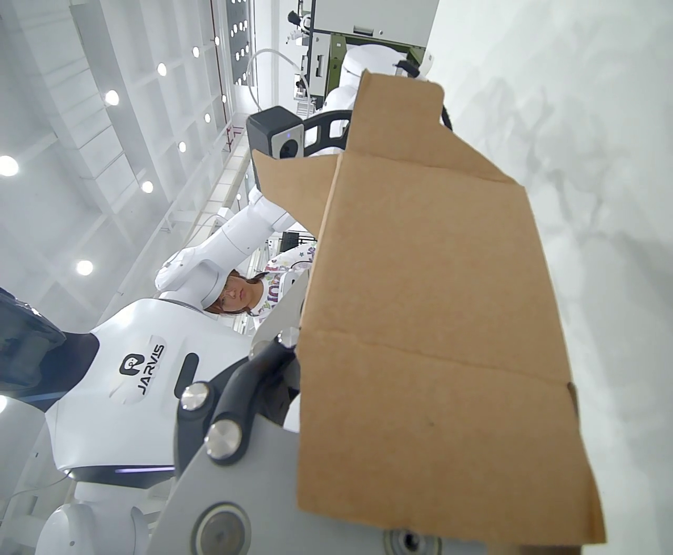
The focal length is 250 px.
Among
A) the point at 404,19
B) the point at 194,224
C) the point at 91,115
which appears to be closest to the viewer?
the point at 404,19

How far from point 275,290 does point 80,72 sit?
16.058 ft

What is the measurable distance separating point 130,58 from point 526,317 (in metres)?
5.834

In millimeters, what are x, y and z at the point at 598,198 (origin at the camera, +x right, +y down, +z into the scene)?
(203, -46, 175)

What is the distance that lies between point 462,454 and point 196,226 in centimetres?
666.5

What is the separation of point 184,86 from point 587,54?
6658 millimetres

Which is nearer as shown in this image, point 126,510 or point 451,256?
point 451,256

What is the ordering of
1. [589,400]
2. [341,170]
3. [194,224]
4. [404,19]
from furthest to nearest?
1. [194,224]
2. [404,19]
3. [589,400]
4. [341,170]

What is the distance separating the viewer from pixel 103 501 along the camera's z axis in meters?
0.295

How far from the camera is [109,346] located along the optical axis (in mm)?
366

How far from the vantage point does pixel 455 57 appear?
0.364m

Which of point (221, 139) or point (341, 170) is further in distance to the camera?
point (221, 139)

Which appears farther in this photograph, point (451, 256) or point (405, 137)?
point (405, 137)

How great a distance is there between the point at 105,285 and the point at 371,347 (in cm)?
553.7

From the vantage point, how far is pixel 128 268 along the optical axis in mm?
4344

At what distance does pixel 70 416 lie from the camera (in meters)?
0.306

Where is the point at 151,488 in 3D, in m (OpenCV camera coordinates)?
(-0.286, 0.363, 0.354)

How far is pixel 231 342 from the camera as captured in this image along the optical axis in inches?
17.98

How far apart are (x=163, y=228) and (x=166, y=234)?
0.131 metres

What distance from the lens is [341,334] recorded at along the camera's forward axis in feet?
0.211

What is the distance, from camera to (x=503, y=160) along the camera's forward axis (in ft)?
0.896

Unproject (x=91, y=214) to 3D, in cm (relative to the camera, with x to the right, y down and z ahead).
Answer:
(-394.1, -73.9, 387.0)

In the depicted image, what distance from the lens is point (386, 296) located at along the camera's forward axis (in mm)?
71
